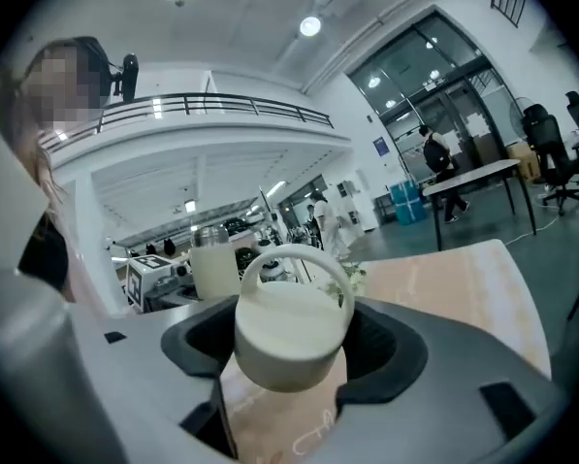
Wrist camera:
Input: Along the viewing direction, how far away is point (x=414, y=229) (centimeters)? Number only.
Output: 237.9
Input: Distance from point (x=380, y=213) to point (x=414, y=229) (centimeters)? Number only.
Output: 148.1
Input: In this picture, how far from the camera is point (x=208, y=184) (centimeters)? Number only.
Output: 297.9
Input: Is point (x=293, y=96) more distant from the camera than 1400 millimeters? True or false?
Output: true
